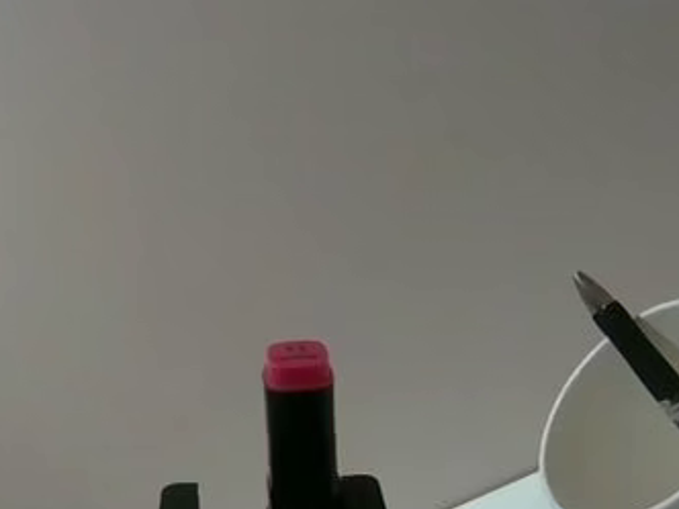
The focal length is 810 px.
Along the camera's viewing axis, the spot at (555, 111) is 33.6 centimeters out.
Judging by eye, the spot at (156, 219) is 42.7 centimeters from the camera.
A string stretched from the spot at (156, 219) to the spot at (60, 80) would measure 8.9 centimeters.
The estimated depth of the spot at (614, 123) from the camera is 33.4 centimeters.
The spot at (234, 473) and the spot at (348, 21) are 36.2 centimeters apart.
The camera sees the spot at (223, 379) at a depth of 50.5 centimeters.
